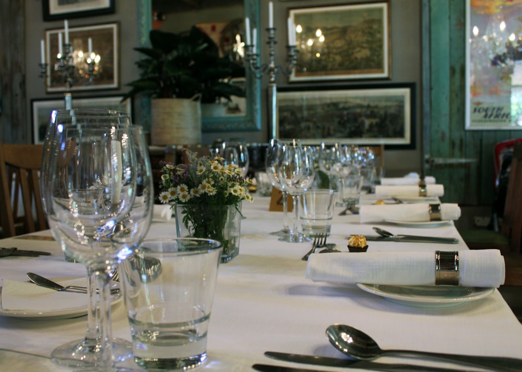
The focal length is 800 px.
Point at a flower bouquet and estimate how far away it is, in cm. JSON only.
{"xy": [206, 200], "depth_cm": 117.2}
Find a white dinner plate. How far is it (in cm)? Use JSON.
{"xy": [428, 294], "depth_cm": 94.4}
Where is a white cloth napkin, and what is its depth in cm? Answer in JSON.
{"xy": [406, 268], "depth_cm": 95.0}
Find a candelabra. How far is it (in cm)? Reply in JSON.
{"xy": [271, 68], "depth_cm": 354.1}
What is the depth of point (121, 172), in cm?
76.0
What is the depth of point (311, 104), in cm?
386.6
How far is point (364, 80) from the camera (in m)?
3.779
